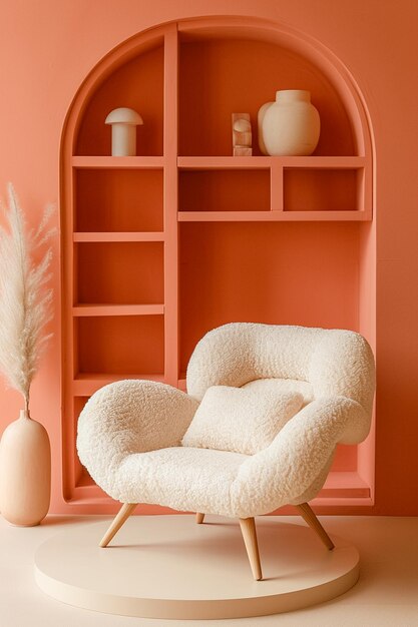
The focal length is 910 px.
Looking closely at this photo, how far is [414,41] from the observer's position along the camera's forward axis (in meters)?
3.76

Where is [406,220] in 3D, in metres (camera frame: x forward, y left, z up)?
(3.78, -0.82, 0.38)

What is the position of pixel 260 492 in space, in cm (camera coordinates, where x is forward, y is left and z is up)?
(284, -16, -56)

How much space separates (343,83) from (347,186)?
48 cm

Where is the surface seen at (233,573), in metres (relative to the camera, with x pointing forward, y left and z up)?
(2.97, -0.08, -0.85)

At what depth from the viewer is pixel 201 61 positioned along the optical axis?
407 centimetres

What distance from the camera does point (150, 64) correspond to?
13.2 ft

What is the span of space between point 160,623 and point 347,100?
2.33 meters

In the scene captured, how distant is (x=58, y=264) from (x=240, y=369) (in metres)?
0.91

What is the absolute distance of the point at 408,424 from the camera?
12.5 ft

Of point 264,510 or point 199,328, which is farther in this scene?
point 199,328

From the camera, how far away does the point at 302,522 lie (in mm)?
3740

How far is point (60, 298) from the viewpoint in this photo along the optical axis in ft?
12.5

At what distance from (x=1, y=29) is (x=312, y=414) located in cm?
210

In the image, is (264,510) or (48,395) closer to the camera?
(264,510)

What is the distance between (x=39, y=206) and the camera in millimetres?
3814

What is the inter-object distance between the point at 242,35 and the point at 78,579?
2.38 m

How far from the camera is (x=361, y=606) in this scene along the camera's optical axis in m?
2.83

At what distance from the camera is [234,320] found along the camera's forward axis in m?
4.14

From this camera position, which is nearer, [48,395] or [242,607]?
[242,607]

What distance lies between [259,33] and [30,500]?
2164 millimetres
